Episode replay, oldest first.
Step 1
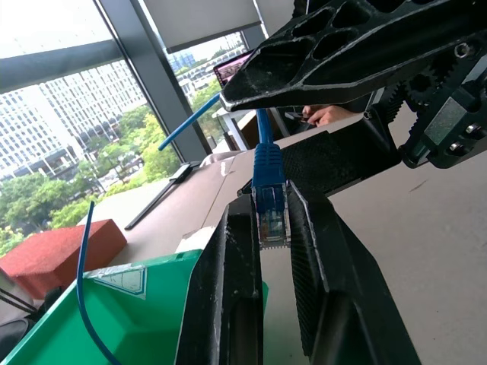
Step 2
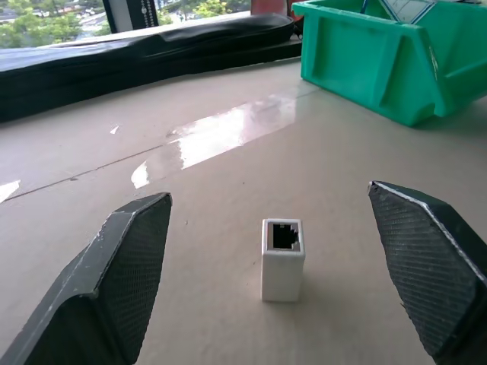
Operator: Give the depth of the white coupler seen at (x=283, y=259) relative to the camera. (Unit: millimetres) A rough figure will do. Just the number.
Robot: 119
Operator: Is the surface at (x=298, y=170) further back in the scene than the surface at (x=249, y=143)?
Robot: no
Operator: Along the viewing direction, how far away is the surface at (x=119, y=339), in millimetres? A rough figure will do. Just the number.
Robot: 64
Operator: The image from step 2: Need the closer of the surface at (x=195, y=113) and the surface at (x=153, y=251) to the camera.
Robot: surface at (x=153, y=251)
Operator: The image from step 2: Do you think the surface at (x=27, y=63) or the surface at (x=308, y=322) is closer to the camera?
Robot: surface at (x=308, y=322)
